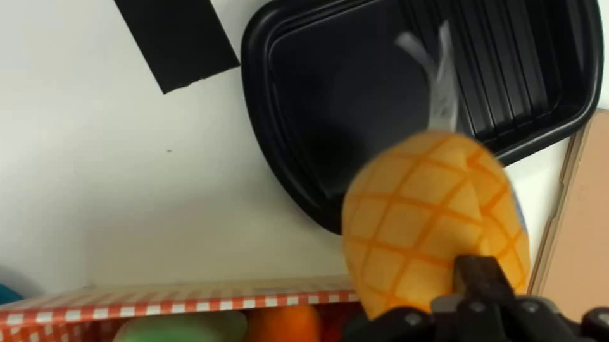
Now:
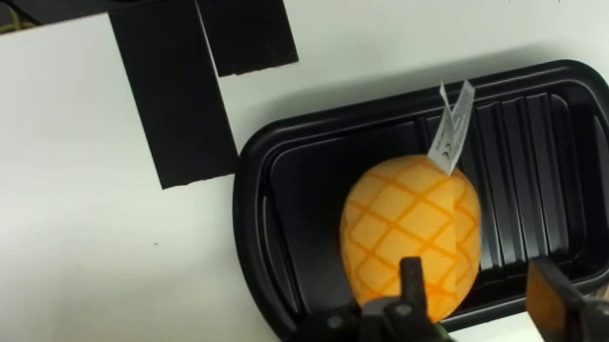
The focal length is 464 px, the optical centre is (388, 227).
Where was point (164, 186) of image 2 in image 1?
[164, 90]
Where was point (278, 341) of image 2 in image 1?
[304, 228]
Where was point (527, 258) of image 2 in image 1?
[514, 115]
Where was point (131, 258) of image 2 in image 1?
[148, 168]
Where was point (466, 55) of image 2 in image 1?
out of view
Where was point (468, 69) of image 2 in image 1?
out of view
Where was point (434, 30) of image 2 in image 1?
out of view
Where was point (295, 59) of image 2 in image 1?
out of view
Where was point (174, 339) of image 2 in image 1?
[206, 242]
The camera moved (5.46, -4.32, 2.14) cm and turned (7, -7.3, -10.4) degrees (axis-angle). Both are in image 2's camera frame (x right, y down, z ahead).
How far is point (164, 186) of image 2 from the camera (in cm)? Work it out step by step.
Same point in image 1: (164, 90)
Lens distortion: small
With the camera's turn undone = (164, 90) rotated by (-7, 7.3, 10.4) degrees = (259, 125)
Disparity in x = 259 - 164 = 95 px
Pixels from centre = 259 - 388 = -129 px
Depth = (focal length × move right - pixels from centre × move ahead) / disparity = (464 × 5.46 - (-129) × 2.14) / 95 = (2533.44 - (-276.06)) / 95 = 2809.5 / 95 = 29.6 cm
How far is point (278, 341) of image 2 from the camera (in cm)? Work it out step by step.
Same point in image 1: (304, 228)
Lens distortion: small
With the camera's turn undone = (304, 228) rotated by (-7, 7.3, 10.4) degrees = (359, 275)
Disparity in x = 359 - 278 = 81 px
Pixels from centre = 359 - 388 = -29 px
Depth = (focal length × move right - pixels from centre × move ahead) / disparity = (464 × 5.46 - (-29) × 2.14) / 81 = (2533.44 - (-62.06)) / 81 = 2595.5 / 81 = 32.0 cm
